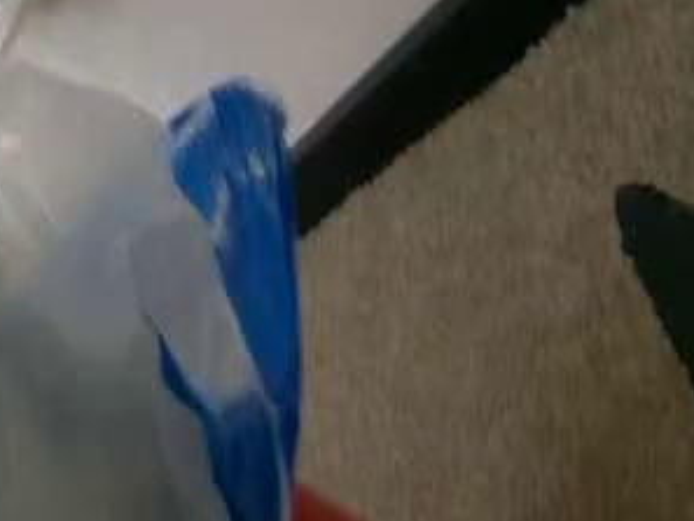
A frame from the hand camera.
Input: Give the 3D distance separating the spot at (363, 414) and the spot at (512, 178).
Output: 12.9 cm
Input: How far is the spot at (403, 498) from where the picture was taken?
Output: 39.6 cm
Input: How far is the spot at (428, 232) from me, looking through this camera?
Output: 43.8 cm
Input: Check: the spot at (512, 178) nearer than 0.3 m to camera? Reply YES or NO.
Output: NO
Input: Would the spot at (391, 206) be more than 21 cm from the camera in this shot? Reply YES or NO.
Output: YES
